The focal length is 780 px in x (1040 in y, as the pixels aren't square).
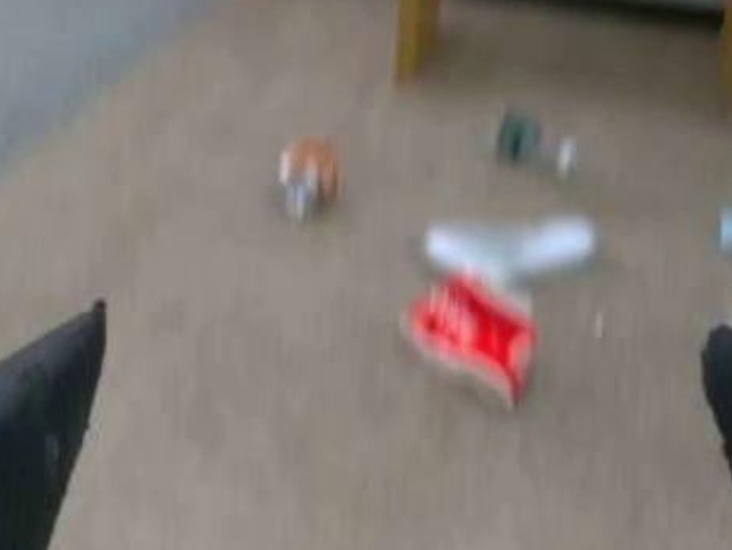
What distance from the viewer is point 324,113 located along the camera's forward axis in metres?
1.504

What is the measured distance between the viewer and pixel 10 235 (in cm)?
113.3

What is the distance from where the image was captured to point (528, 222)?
1212 millimetres

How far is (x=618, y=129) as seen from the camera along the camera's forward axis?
1505 mm

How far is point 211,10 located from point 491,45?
0.694m

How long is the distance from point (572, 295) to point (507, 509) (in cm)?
35.8

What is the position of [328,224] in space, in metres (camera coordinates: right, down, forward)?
(-0.055, -0.056, 1.190)

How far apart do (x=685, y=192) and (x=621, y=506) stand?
0.663m

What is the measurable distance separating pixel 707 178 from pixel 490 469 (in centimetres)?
75.9

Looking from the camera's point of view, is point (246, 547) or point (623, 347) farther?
point (623, 347)

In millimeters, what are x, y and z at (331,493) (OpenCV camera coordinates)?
(-34, 169, 784)

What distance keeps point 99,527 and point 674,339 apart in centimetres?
71.7

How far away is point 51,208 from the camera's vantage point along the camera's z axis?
3.919ft

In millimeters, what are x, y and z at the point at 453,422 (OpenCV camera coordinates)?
(100, 125, 869)

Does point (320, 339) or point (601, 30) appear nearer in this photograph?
point (320, 339)

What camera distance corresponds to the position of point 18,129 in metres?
1.407

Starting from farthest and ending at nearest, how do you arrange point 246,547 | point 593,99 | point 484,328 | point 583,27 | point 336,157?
point 583,27, point 593,99, point 336,157, point 484,328, point 246,547

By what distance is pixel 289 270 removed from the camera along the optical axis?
1087 mm

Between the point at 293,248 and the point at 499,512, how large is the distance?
480mm

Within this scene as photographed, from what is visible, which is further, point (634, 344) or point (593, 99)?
point (593, 99)

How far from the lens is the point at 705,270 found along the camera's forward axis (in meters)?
1.129

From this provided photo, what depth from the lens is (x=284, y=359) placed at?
94.1 centimetres

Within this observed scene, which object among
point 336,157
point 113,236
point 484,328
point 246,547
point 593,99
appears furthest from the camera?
point 593,99
